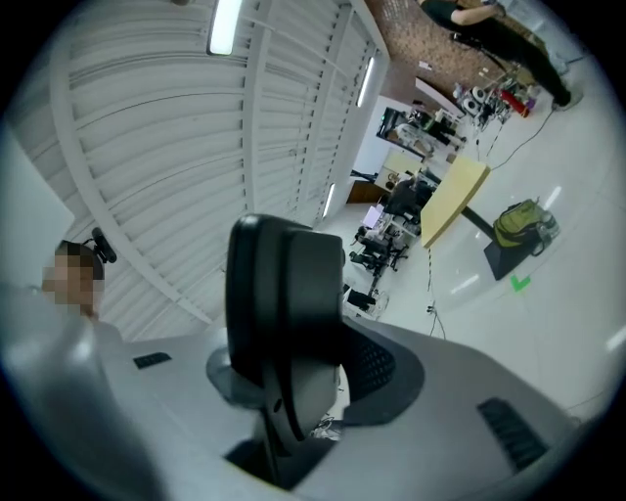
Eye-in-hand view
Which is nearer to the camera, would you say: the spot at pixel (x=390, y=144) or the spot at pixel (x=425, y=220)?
The spot at pixel (x=425, y=220).
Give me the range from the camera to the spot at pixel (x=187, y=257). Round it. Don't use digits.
One hundred seventy-four centimetres.
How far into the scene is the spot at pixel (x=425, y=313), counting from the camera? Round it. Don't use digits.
One hundred thirty-six centimetres.
